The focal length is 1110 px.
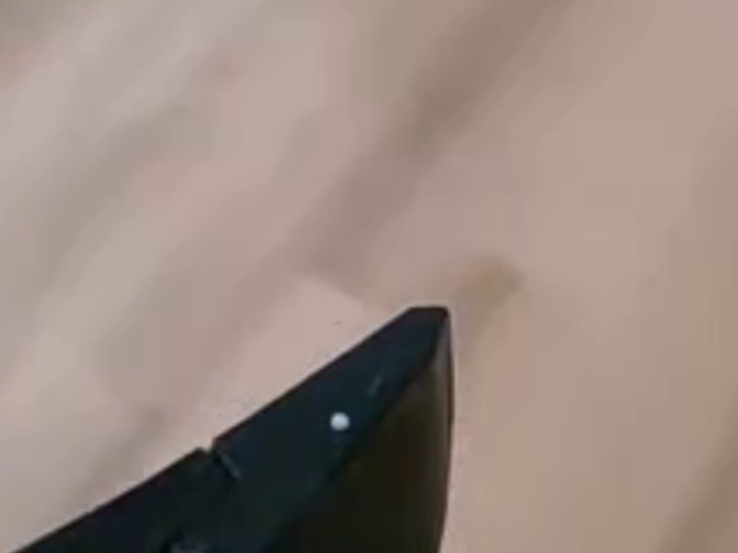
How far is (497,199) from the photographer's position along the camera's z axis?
30.2 centimetres

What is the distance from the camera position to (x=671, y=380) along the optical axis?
251 millimetres

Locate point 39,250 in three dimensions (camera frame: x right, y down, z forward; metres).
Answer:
(-0.101, -0.009, 0.376)

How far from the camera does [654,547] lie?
234 millimetres

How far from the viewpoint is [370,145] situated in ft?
1.098

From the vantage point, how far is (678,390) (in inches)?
9.80

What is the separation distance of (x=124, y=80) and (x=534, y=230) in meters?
0.180

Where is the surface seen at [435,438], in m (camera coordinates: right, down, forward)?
(0.006, 0.014, 0.101)

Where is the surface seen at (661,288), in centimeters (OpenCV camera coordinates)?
(7.2, 0.3, 26.4)

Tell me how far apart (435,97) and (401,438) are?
253mm

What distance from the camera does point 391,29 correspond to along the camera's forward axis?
0.357 metres

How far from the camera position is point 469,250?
11.70 inches

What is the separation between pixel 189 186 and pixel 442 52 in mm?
89

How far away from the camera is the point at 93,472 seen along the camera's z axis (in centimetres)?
31.7

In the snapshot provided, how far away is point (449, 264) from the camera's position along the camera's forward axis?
0.298 m
